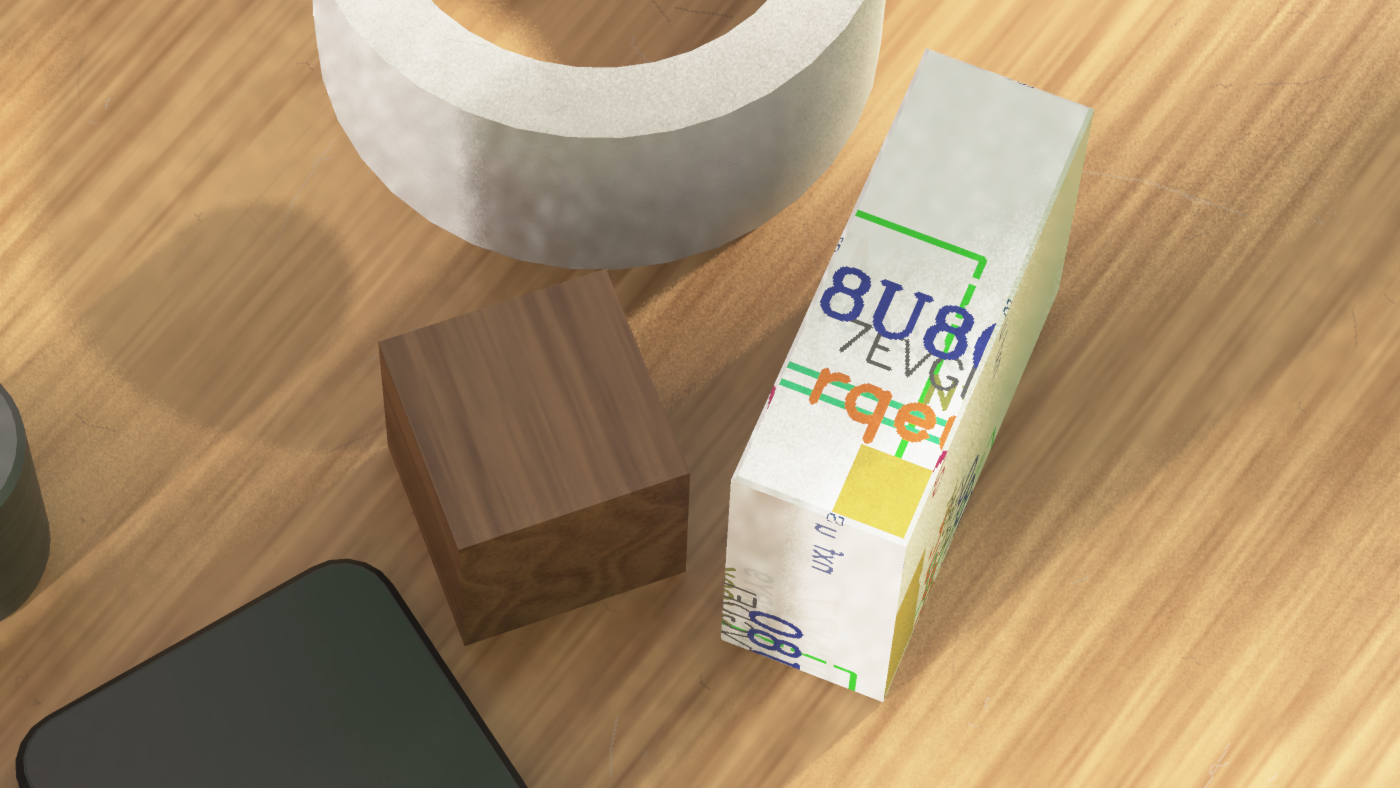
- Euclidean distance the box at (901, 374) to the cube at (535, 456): 64 mm
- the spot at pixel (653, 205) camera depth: 803 mm
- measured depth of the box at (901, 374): 741 mm
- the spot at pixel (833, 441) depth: 735 mm
